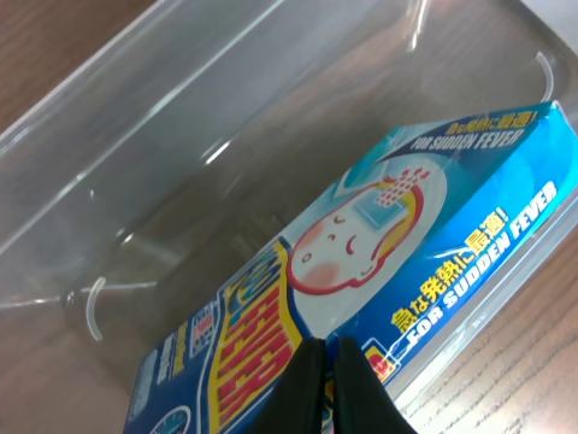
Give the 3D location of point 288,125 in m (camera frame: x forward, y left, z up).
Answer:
(0.216, 0.000, 0.050)

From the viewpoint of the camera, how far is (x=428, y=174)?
0.119 metres

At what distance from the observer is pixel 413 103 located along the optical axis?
21.4 cm

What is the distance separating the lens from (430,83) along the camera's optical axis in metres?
0.215

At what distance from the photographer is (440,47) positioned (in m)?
0.217

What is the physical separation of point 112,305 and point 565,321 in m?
0.238

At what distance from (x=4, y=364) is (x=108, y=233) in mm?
82

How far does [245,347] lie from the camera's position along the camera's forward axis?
122 mm

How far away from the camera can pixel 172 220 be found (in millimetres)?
212

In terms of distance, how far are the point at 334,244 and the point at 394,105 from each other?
12.0 centimetres

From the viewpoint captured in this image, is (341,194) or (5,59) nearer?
(341,194)

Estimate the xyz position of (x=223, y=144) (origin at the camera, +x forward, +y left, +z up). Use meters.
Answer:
(0.217, 0.035, 0.040)

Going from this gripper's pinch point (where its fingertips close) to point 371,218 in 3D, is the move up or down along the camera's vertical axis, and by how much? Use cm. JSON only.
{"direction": "up", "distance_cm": 3.3}

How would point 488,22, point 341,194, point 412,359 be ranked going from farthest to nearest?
1. point 488,22
2. point 341,194
3. point 412,359

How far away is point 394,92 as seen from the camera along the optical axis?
0.215 metres

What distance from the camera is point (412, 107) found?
0.701 feet

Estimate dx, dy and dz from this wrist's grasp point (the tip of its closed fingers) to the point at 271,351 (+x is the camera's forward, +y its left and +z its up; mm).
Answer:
(15, 12, -3)

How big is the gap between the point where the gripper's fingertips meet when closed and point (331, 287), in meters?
0.021

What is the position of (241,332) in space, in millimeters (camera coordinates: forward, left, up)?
(131, 15, -38)

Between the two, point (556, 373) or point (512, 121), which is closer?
point (512, 121)

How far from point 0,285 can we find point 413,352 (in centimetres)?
21.0

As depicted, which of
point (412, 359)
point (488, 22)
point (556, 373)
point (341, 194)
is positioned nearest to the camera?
point (412, 359)

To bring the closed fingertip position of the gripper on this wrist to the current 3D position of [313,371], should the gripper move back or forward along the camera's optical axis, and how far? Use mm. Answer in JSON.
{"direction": "back", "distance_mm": 19}

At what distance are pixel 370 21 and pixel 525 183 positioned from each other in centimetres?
16.4

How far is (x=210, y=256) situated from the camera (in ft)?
0.685

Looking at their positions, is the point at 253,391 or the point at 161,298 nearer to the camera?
the point at 253,391
